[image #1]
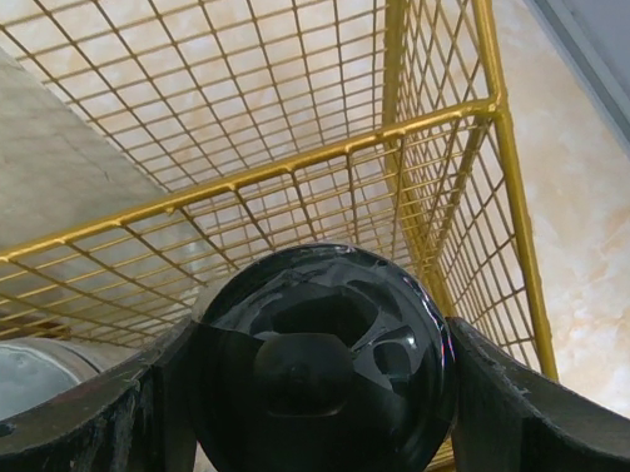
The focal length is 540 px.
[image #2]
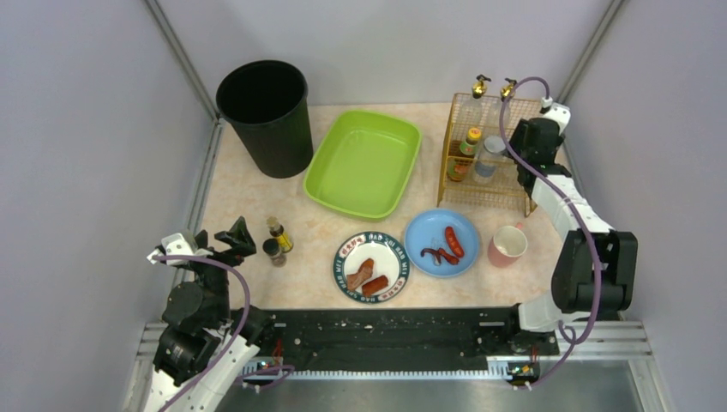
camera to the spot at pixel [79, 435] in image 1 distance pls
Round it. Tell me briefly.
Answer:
Roughly 3 inches from the viewpoint.
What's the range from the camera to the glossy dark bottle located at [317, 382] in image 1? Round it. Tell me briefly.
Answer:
It's about 5 inches away.
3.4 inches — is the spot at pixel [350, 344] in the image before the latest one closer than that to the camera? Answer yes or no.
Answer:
no
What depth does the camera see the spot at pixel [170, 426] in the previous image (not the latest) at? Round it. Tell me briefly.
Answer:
Roughly 4 inches.
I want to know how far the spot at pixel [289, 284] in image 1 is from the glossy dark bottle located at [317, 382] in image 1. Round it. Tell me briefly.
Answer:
Looks like 1 inch.
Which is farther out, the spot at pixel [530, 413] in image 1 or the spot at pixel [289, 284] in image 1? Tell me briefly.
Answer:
The spot at pixel [289, 284] in image 1, it's more distant.
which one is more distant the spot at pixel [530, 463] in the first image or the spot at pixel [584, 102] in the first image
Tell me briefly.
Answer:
Farther: the spot at pixel [584, 102] in the first image
